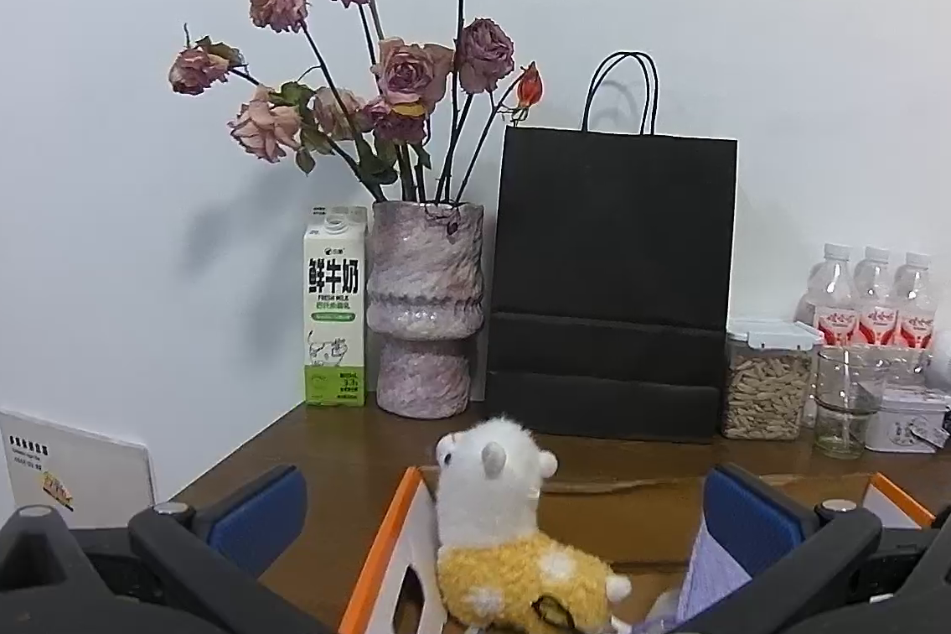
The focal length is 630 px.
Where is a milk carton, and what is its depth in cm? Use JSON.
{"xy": [336, 232], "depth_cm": 70.0}
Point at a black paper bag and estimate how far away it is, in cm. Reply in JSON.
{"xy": [611, 258], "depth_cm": 64.9}
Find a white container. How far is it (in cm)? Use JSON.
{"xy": [909, 421], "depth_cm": 60.7}
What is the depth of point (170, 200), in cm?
82.3
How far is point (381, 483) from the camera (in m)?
0.532
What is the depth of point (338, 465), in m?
0.558
